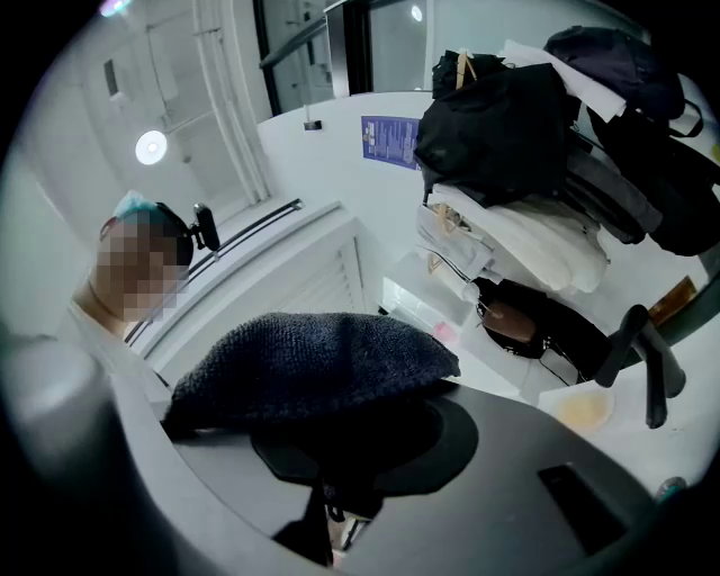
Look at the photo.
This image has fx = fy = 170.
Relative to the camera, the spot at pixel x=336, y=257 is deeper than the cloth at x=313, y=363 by 86 in.
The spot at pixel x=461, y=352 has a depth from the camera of 36 in.
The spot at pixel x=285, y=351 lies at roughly 3 in from the camera.
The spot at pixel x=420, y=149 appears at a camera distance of 22 in.
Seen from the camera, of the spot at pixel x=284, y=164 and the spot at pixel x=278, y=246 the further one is the spot at pixel x=284, y=164.
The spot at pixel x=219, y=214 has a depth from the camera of 101 in.
